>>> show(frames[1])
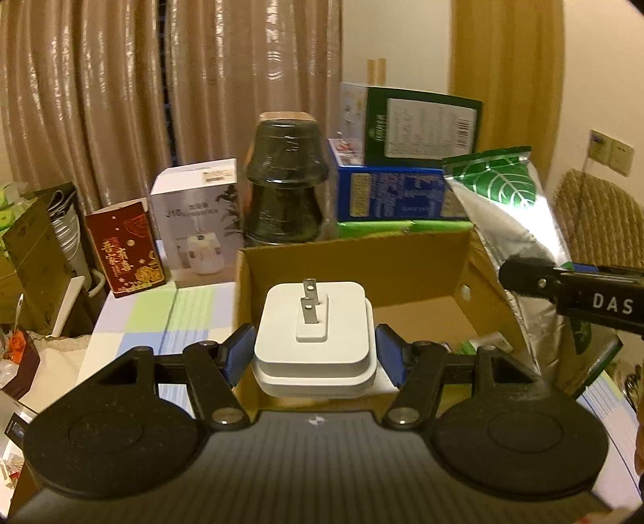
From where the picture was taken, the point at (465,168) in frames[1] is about 17.8 cm away.
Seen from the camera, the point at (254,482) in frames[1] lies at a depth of 4.1 cm.
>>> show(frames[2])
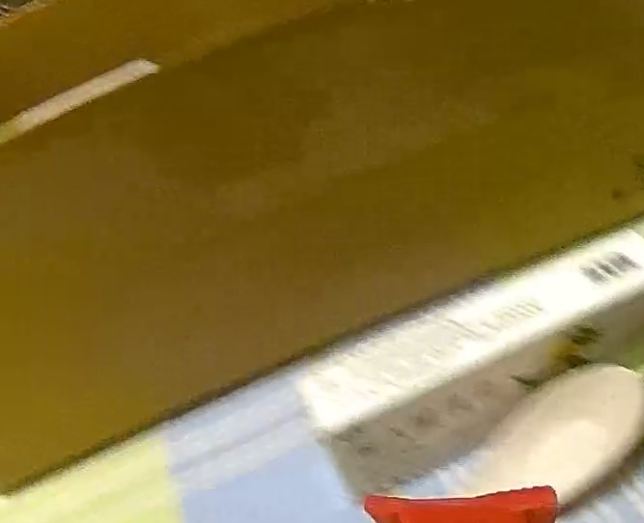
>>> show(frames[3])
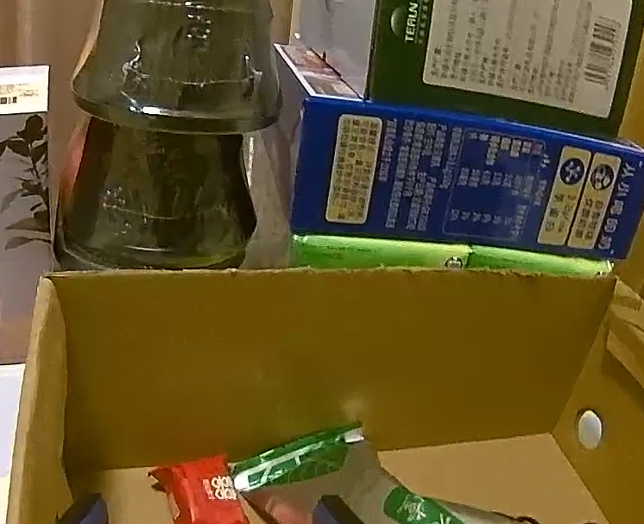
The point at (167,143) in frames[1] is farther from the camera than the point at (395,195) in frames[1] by 73.4 cm.
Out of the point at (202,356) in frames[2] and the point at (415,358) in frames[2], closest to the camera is the point at (415,358) in frames[2].
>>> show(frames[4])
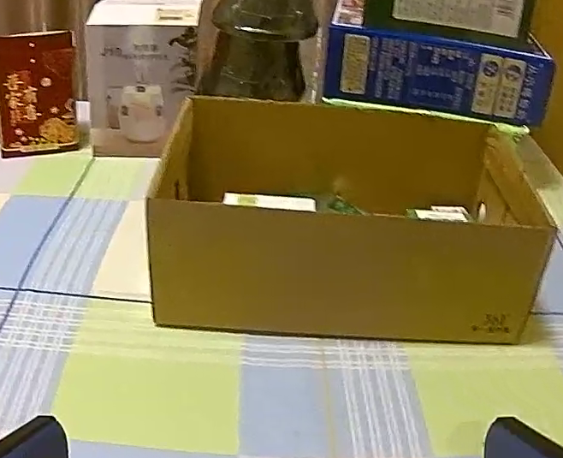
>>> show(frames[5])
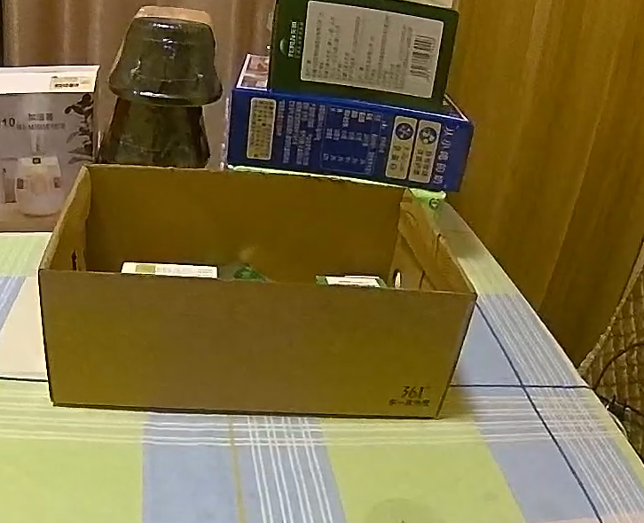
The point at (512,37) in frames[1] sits 50.4 cm from the camera.
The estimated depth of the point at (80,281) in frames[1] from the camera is 102.4 cm.
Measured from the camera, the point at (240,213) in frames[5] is 67.9 cm away.
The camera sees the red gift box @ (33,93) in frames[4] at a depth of 74.5 cm.
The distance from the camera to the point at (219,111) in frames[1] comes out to 120.1 cm.
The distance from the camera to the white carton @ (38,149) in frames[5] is 70.6 cm.
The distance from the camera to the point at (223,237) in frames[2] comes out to 24.0 cm.
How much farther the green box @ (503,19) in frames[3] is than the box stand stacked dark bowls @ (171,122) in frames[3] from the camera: 5.3 cm.
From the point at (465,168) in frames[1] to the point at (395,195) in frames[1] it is 29.7 cm.
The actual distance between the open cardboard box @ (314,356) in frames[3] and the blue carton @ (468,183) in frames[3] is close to 17.9 cm.
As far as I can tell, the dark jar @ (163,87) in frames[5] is 68.3 cm from the camera.
